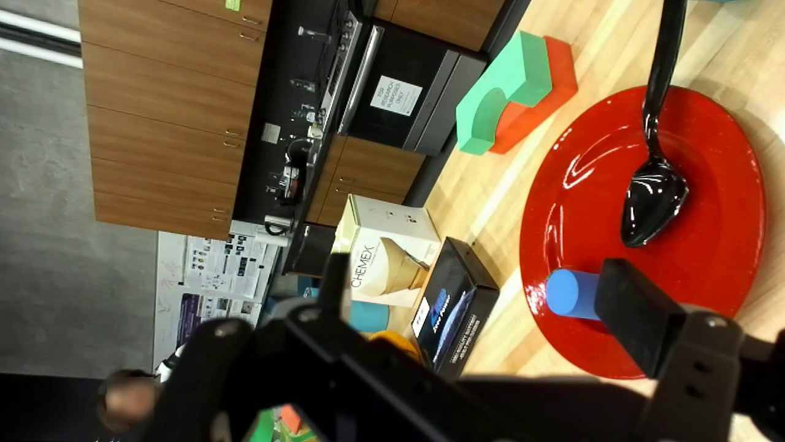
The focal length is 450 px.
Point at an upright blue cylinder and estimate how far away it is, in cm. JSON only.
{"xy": [570, 294], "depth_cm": 37.5}
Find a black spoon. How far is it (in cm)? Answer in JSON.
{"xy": [654, 199], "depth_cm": 37.0}
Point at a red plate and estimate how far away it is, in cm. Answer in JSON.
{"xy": [720, 214], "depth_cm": 33.6}
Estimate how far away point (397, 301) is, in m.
0.841
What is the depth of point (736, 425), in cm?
30.7
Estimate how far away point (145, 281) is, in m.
4.750
